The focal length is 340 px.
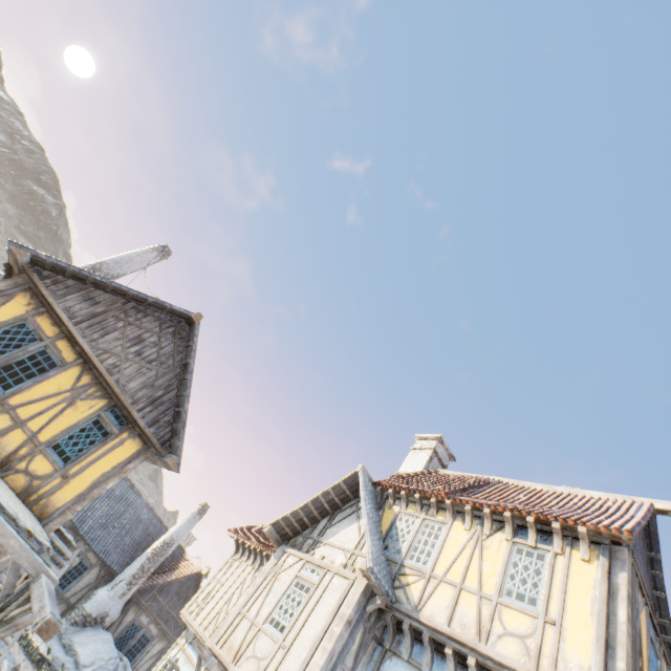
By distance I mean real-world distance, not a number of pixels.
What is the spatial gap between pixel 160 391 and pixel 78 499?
10.6ft

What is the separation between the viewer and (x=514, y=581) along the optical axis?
7230mm

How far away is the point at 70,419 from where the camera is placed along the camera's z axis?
28.9ft

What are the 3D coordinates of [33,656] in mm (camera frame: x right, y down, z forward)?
(-11108, 11801, 12320)

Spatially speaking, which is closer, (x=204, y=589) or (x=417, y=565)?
(x=417, y=565)

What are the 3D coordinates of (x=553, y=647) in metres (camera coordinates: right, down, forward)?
(3.89, 5.57, 5.99)

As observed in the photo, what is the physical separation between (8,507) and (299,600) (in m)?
6.81

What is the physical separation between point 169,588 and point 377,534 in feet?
52.8

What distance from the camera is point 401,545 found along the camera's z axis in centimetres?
928

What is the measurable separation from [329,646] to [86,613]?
15643 millimetres

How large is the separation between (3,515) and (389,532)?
28.9ft

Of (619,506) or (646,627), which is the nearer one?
(646,627)

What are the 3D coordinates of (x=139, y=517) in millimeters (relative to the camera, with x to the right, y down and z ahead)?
(-11684, 10869, 20047)

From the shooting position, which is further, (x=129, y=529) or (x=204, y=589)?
(x=129, y=529)

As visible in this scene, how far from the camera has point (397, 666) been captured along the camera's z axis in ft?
24.1

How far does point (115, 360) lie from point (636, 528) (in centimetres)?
1319

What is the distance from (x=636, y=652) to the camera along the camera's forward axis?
237 inches

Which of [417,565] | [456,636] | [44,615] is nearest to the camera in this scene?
[44,615]

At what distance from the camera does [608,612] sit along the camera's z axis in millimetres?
6137

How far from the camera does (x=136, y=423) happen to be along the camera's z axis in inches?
381

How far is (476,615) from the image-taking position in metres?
6.96

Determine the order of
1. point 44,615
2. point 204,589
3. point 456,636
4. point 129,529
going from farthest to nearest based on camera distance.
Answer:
point 129,529
point 204,589
point 456,636
point 44,615

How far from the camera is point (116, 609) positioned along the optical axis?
53.9 feet
